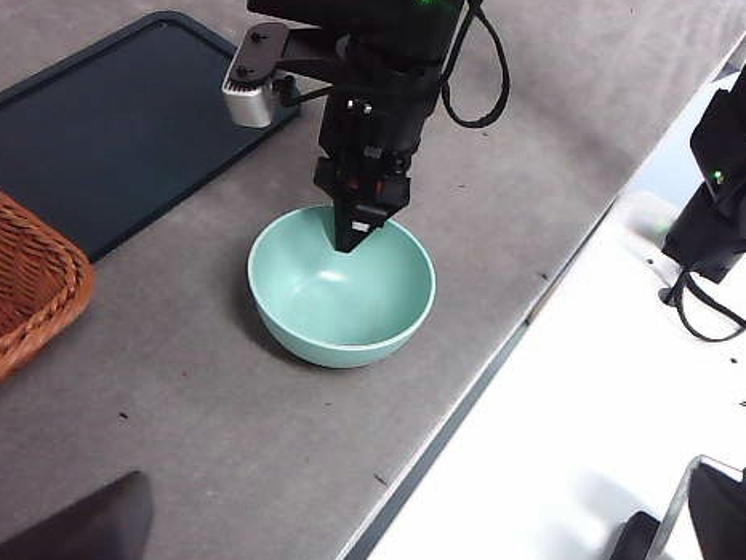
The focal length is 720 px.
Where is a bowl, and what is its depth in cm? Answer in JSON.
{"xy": [340, 282], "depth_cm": 51.6}
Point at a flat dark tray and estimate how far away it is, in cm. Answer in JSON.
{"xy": [108, 130], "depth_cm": 55.6}
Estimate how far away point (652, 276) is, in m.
0.592
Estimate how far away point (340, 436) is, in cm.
45.7
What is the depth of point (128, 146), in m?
0.552
